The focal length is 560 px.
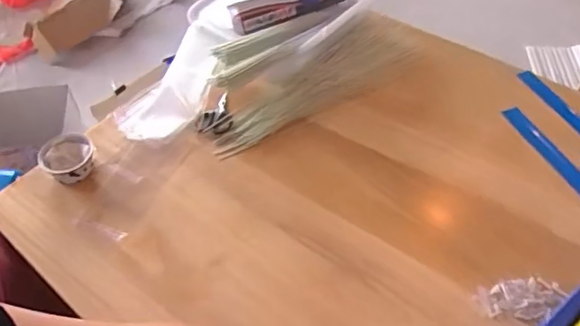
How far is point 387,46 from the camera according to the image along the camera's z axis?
1044mm

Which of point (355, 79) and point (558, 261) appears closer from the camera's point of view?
point (558, 261)

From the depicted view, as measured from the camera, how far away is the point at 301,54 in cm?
97.6

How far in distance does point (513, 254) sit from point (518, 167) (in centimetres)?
15.3

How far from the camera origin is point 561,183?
84.7cm

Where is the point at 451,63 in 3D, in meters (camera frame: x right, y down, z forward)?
(0.289, -0.181, 1.023)

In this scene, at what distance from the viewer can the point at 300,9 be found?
1.04 metres

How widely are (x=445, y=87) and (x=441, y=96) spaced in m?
0.03

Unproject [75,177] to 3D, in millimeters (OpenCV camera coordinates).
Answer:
(-337, 23, 851)

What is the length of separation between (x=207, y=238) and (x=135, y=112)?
31.2cm

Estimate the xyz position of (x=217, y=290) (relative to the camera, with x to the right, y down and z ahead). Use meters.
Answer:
(-0.097, 0.168, 0.739)

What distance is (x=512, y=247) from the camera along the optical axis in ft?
2.60

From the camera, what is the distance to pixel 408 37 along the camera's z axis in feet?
3.50

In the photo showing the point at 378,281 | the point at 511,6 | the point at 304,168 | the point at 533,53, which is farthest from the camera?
the point at 511,6

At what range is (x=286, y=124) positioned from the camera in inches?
36.57

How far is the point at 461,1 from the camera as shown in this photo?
7.329 ft

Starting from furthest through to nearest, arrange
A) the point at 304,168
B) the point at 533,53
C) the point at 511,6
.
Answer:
the point at 511,6 → the point at 533,53 → the point at 304,168

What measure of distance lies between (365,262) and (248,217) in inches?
6.99

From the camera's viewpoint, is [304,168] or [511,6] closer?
[304,168]

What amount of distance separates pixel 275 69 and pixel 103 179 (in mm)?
345

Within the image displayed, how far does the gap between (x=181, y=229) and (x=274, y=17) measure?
45.2cm

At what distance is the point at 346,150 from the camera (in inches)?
35.70

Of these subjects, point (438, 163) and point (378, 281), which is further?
point (438, 163)
